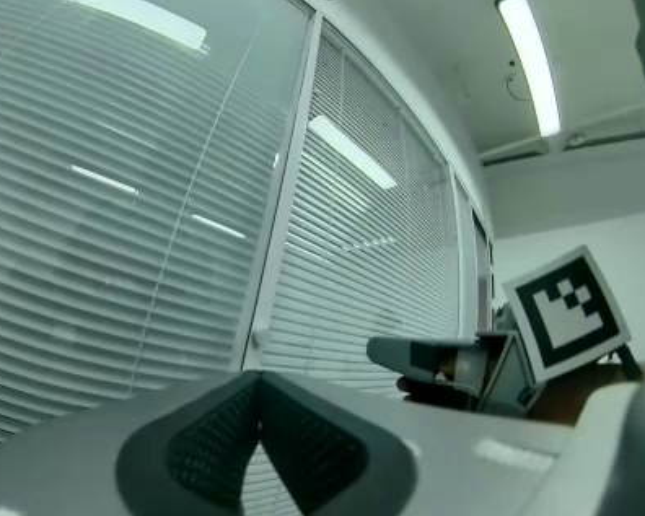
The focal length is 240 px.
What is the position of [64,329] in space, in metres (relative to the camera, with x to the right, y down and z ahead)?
(-0.323, 0.097, 0.200)

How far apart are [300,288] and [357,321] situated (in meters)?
0.197

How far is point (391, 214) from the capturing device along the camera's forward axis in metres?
0.798

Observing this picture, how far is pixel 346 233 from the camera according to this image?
622mm

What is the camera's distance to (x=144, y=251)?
0.292 metres

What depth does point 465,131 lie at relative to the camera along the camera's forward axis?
2.051m

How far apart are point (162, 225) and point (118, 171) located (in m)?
0.108

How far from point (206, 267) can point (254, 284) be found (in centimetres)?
9.3

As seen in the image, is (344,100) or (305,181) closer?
(305,181)

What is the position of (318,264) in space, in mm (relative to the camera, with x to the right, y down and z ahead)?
(-8, 14, 539)

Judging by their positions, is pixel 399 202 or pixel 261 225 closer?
pixel 261 225

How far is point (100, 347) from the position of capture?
0.761 ft

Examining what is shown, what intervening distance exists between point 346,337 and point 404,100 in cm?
112.5

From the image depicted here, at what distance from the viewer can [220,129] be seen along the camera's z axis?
0.404 meters

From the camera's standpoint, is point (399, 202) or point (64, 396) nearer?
point (64, 396)

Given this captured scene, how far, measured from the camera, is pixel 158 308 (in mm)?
300

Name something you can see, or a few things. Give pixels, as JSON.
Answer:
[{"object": "blinds", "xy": [17, 217]}]

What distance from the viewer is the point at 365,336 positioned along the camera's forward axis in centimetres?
62.7
